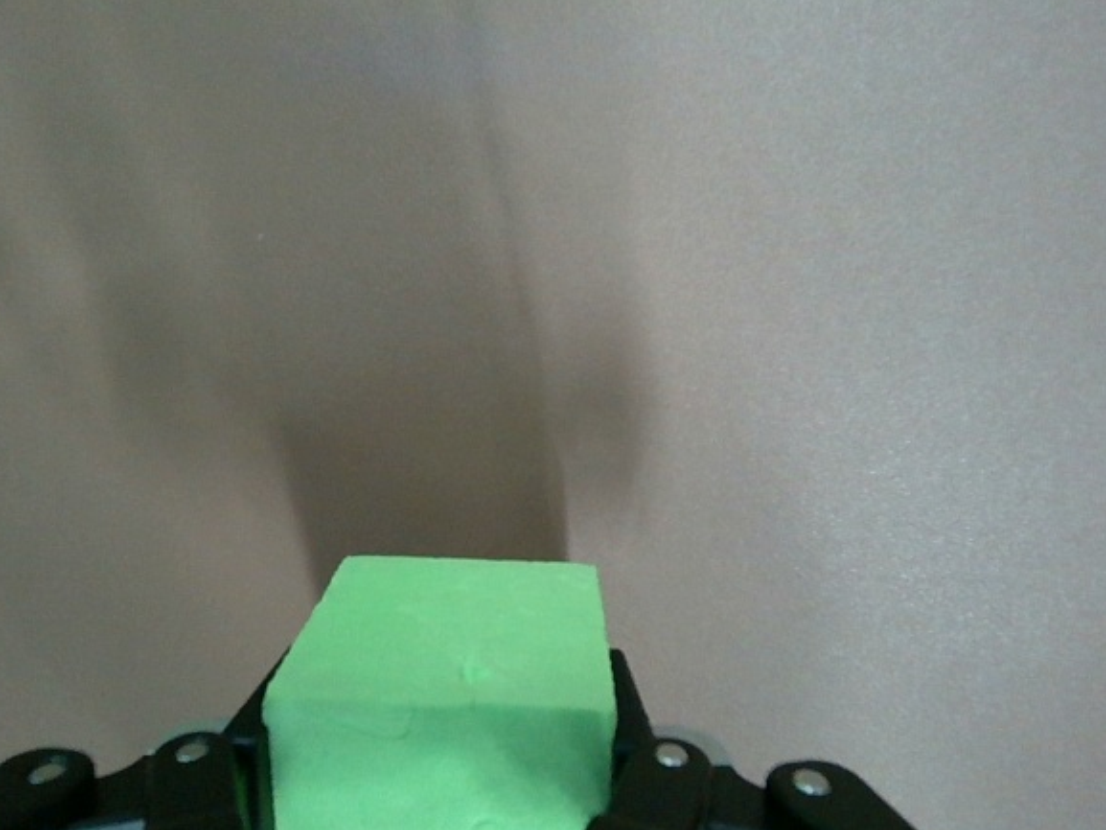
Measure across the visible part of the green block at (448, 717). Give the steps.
Physical span: about 5.7 cm
Opposite edges: (265, 717), (614, 717)
Span in pixels = 614 - 265 = 349 px
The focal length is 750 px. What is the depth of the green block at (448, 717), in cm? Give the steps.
Depth = focal length * physical span / span in pixels = 750 * 5.7 / 349 = 12.2 cm
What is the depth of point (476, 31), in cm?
17.6
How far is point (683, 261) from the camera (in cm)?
17.9
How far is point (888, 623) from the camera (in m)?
0.189
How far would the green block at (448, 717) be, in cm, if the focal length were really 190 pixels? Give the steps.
Depth = focal length * physical span / span in pixels = 190 * 5.7 / 349 = 3.1 cm
